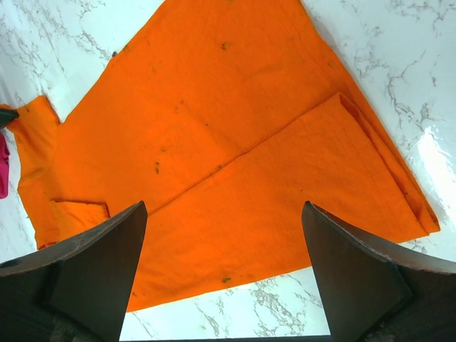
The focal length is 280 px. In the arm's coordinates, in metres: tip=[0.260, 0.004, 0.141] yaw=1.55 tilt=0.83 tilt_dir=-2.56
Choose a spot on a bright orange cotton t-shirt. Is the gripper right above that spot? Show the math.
Bright orange cotton t-shirt: at (225, 120)
Going straight down, the gripper lands at: (296, 169)
Gap right in the image: about -0.075 m
Gap up in the image: about 0.043 m
Image right, in the arm's axes = (cos(yaw), sin(yaw)) = (cos(1.55), sin(1.55)) = (0.021, 1.000)
Image up, in the arm's axes = (-sin(yaw), cos(yaw)) = (-1.000, 0.021)
Move = gap right * image right + gap up * image up = -0.075 * (0.021, 1.000) + 0.043 * (-1.000, 0.021) = (-0.045, -0.074) m
Goal = tip + move = (0.260, 0.004) + (-0.045, -0.074) = (0.215, -0.070) m
Distance to move = sqrt((-0.045)^2 + (-0.074)^2) = 0.087 m
Lined up (within 0.02 m)? 0.087 >= 0.02, so no
